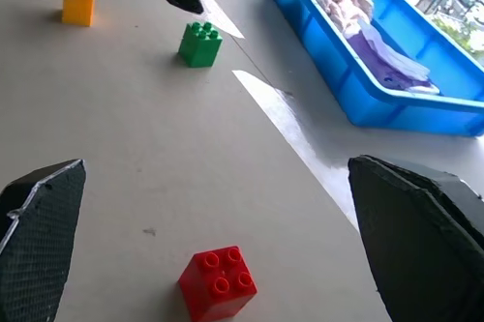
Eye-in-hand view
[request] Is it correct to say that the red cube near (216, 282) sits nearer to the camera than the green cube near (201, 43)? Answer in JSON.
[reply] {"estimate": "yes"}
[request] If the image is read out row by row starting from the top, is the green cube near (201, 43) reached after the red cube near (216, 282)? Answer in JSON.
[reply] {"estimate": "no"}
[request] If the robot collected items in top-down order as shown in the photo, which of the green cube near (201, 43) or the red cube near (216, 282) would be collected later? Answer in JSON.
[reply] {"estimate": "the red cube"}
